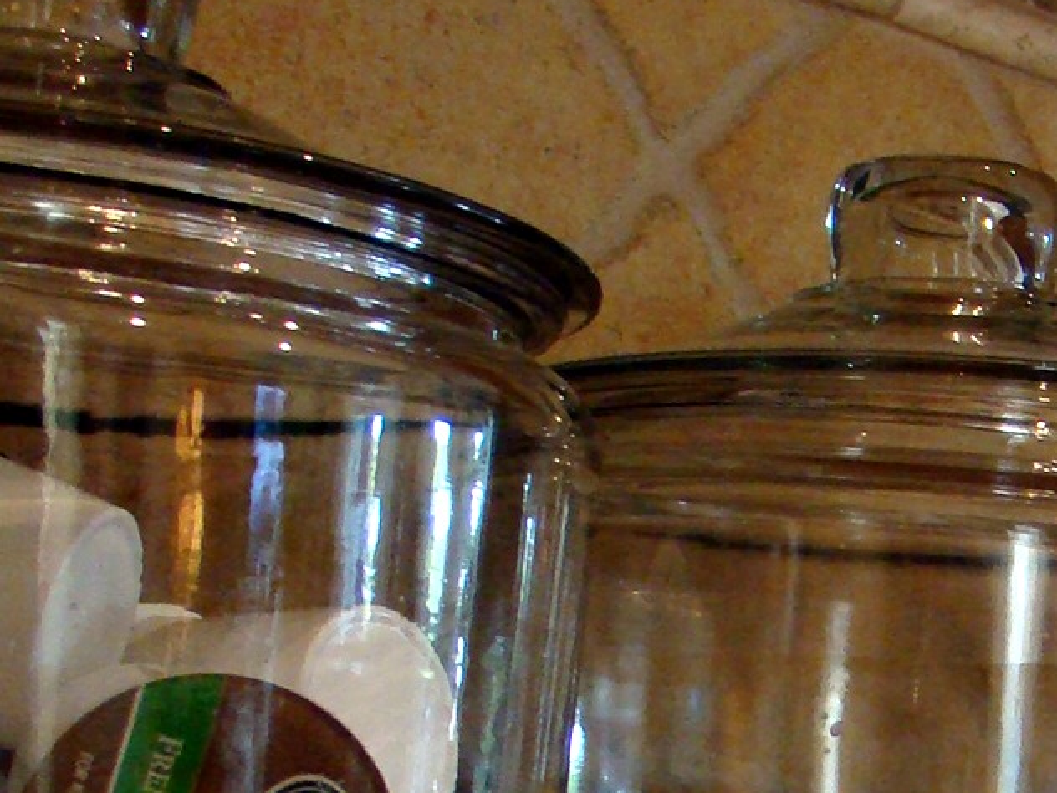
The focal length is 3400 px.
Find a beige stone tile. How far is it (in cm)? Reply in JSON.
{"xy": [420, 49], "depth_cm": 70.1}
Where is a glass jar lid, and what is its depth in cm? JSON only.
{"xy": [974, 363], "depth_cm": 60.1}
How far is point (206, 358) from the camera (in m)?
0.53
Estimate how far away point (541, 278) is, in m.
0.55
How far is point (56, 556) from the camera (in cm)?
50.6
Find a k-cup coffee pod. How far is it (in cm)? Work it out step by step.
Position in the image: (343, 683)
Endpoints: (144, 626), (457, 753)
Size in the image = √((457 - 144)² + (753 - 626)²) = 338 px
Physical size ≈ 5.3 cm
Distance from the camera = focal length · physical size / size in the image = 3400 · 5.3 / 338 = 53.3 cm
